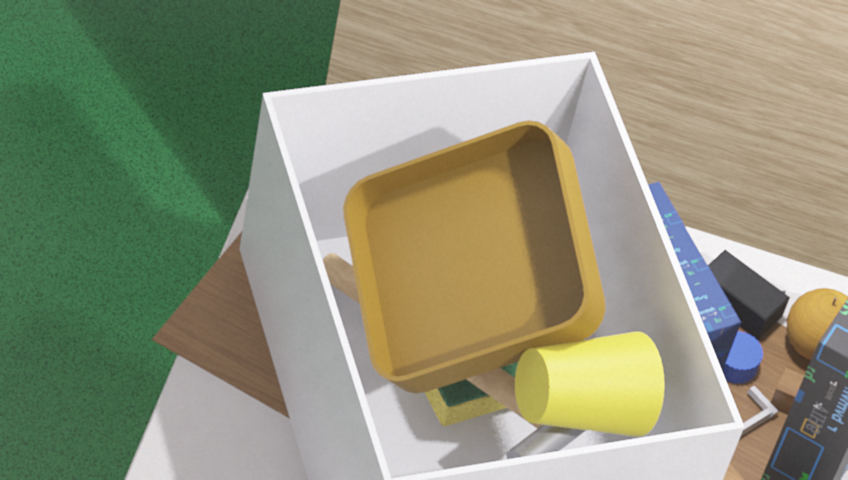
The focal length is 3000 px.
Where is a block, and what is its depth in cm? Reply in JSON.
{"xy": [786, 390], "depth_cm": 268.0}
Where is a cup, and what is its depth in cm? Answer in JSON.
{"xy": [593, 385], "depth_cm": 246.1}
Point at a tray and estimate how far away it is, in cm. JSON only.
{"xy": [472, 257], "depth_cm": 255.4}
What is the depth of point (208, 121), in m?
3.704
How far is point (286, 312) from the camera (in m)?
2.577
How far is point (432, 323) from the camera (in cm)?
255.0
